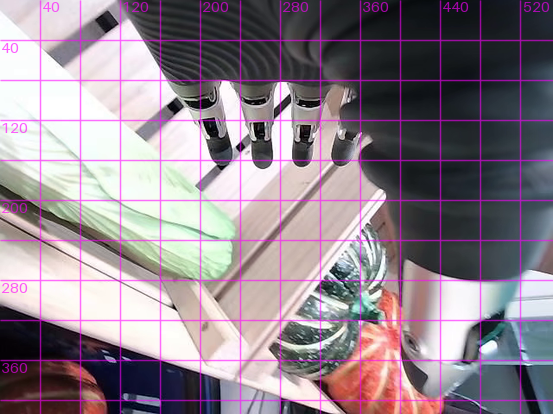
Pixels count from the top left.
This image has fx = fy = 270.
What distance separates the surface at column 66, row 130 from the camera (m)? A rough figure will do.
approximately 0.15 m
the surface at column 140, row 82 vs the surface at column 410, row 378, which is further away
the surface at column 140, row 82
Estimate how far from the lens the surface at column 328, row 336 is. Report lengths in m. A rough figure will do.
approximately 0.30 m
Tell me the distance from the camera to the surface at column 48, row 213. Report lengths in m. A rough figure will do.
approximately 0.17 m
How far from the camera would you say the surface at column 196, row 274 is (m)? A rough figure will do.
approximately 0.24 m
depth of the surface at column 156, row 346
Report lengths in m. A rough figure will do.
approximately 0.18 m
